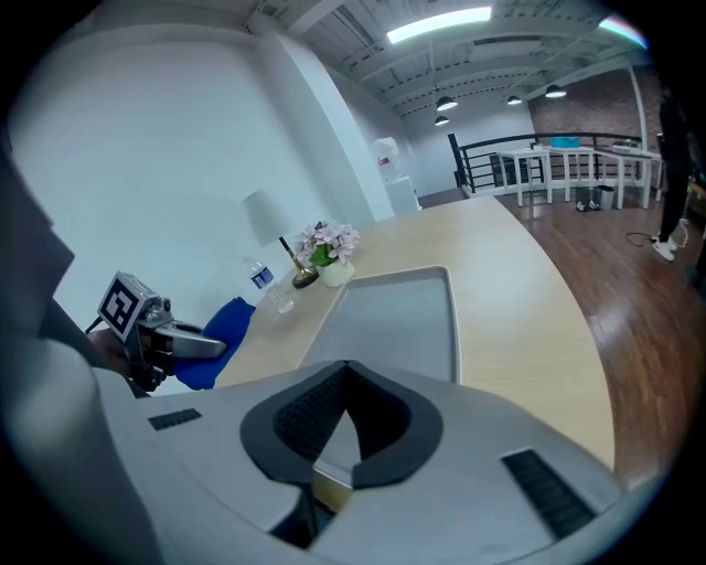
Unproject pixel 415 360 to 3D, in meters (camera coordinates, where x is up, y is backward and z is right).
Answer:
(-0.119, -0.223, 0.094)

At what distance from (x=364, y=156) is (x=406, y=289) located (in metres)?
1.414

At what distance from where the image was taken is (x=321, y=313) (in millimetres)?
446

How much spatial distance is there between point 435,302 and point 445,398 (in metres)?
0.257

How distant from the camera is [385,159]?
1514mm

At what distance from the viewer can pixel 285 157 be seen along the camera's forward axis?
2.994 feet

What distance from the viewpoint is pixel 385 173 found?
5.294ft

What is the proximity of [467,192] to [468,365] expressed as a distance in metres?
3.955

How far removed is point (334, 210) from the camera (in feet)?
4.309

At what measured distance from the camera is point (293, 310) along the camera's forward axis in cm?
52.4

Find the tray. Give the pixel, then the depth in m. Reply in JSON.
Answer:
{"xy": [397, 315], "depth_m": 0.309}

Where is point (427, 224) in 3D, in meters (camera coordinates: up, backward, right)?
(0.215, -0.605, 0.299)

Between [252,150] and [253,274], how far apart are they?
0.801 metres

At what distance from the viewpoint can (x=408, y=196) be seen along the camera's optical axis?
1.662m

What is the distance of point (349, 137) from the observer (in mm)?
1078

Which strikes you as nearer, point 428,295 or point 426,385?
point 426,385

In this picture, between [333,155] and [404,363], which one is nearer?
[404,363]

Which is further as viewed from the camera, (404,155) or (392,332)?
(404,155)
